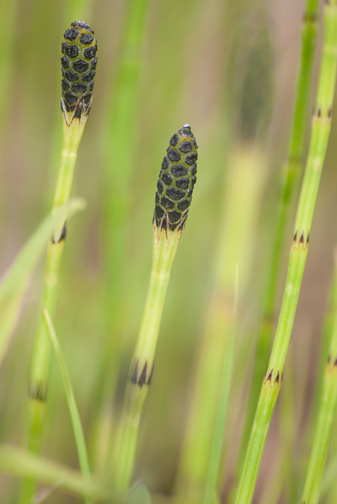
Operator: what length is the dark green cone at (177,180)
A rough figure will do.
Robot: 19 mm
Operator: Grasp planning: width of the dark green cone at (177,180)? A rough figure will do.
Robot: 7 mm
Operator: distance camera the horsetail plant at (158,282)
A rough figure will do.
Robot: 133 mm
